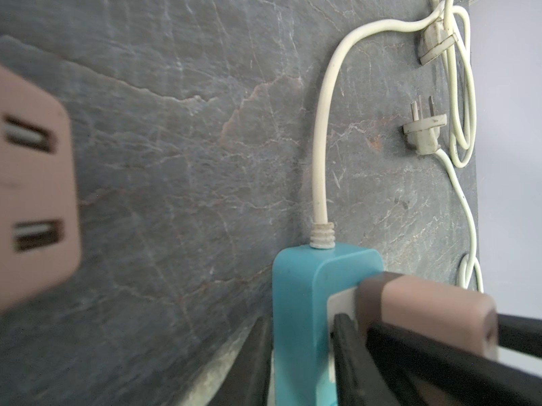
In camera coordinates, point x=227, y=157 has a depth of 4 inches.
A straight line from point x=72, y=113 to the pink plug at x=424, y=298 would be 5 inches long.
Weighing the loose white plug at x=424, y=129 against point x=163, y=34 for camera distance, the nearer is point x=163, y=34.
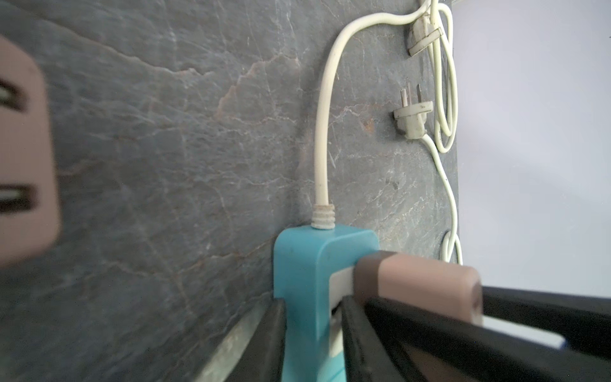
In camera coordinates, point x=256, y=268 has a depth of 4 inches.
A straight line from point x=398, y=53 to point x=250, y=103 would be 8 inches long.
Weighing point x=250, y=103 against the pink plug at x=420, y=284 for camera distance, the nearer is the pink plug at x=420, y=284.
